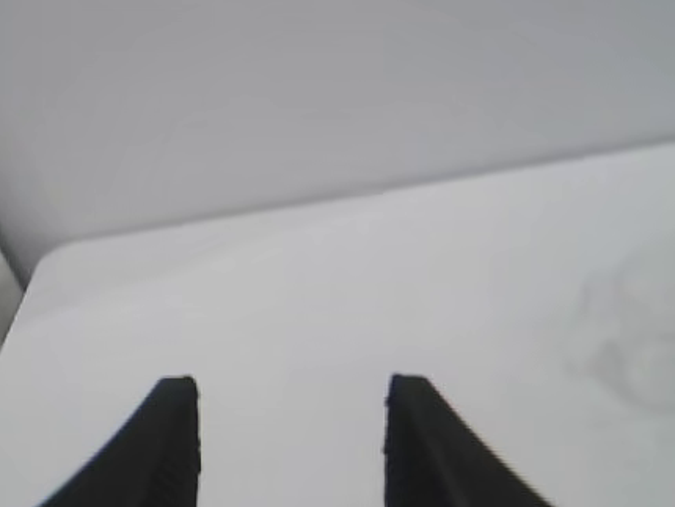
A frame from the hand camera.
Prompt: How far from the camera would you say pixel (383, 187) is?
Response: ~709 millimeters

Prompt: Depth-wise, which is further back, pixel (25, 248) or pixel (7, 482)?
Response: pixel (25, 248)

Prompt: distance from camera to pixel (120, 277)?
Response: ~643 millimeters

